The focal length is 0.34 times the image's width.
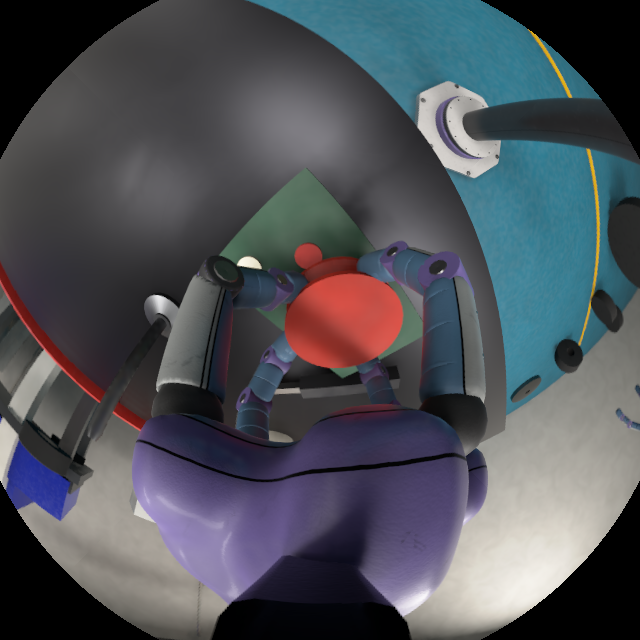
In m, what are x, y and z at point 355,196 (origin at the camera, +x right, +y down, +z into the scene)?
(0.028, -0.097, 0.149)

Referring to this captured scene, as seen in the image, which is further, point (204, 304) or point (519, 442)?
point (519, 442)

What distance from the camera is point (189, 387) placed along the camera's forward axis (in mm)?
51

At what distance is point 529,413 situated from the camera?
7.574ft

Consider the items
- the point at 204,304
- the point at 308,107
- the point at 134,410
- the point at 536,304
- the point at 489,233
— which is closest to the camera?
the point at 204,304

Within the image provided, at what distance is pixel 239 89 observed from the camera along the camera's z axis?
0.088m

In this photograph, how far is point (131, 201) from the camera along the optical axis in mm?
136

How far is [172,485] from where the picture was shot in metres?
0.027

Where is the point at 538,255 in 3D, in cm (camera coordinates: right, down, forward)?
(161.4, -47.6, 95.2)

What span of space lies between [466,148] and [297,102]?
3.328ft

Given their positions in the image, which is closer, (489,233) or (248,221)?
(248,221)

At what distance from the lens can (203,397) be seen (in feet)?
0.170

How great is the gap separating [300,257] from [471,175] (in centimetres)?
117.0

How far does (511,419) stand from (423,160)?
4630 millimetres

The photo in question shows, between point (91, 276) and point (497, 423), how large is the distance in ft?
3.381

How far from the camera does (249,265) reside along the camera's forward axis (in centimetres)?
17.2

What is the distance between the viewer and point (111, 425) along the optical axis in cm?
210.3

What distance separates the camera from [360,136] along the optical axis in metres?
0.118

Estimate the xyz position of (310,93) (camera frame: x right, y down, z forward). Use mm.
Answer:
(-7, -166, 95)

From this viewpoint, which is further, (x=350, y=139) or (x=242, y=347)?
(x=242, y=347)

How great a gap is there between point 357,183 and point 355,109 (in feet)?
0.206

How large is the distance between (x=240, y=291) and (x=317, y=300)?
58 millimetres

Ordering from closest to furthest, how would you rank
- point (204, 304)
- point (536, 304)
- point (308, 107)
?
point (204, 304) < point (308, 107) < point (536, 304)
